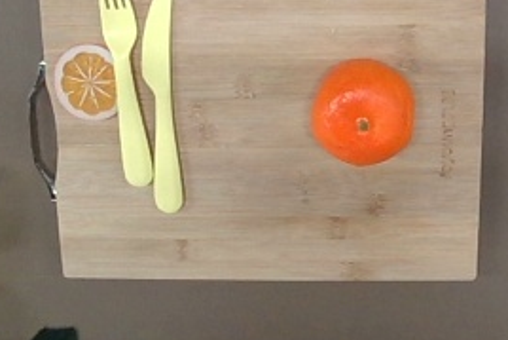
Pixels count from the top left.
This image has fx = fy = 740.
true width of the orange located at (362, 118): 6.8 centimetres
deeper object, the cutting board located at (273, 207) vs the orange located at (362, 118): the cutting board
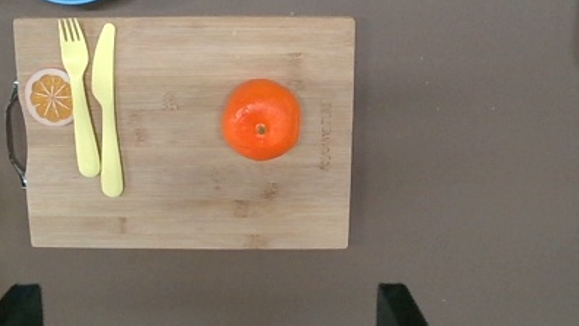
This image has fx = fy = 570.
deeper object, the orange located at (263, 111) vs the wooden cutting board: the wooden cutting board
